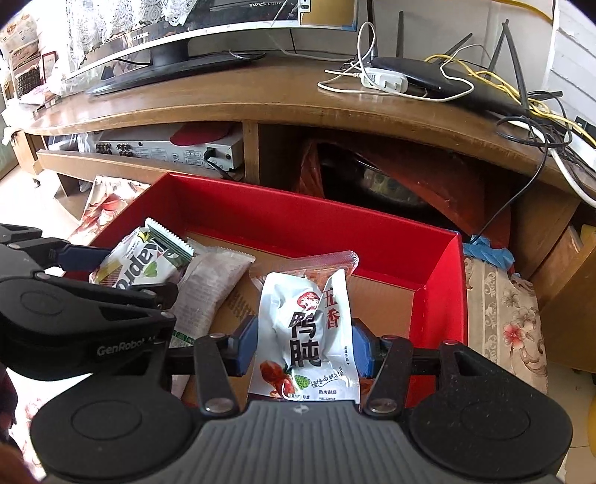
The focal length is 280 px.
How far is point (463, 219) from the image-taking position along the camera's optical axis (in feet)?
0.946

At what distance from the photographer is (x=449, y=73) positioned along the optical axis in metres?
0.288

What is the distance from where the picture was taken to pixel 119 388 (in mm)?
53

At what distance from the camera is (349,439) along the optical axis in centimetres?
4.6

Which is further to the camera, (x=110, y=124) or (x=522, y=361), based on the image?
(x=110, y=124)

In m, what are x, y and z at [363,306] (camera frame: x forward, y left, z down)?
(0.224, -0.052, 0.040)

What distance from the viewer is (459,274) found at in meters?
0.163

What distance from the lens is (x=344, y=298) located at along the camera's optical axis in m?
0.133

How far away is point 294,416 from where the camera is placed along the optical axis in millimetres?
53

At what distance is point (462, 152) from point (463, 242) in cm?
13.2

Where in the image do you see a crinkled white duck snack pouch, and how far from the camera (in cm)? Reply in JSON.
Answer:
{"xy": [307, 331], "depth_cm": 13.2}

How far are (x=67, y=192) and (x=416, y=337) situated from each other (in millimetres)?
901

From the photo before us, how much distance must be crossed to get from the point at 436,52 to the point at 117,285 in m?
0.640

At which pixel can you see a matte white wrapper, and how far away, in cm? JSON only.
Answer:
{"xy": [212, 287], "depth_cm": 20.8}

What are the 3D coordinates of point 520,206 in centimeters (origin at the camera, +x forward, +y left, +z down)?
(33.8, -35.2, -8.3)

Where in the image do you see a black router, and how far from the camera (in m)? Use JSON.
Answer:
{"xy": [446, 83], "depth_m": 0.255}

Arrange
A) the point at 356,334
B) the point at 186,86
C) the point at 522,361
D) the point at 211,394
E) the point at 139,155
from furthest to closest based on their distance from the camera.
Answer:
the point at 139,155
the point at 186,86
the point at 522,361
the point at 356,334
the point at 211,394

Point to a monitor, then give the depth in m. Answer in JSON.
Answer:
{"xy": [179, 37], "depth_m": 0.362}

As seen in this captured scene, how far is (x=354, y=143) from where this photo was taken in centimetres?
30.7

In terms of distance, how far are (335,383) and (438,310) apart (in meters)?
0.104

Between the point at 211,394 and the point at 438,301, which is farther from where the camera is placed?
the point at 438,301
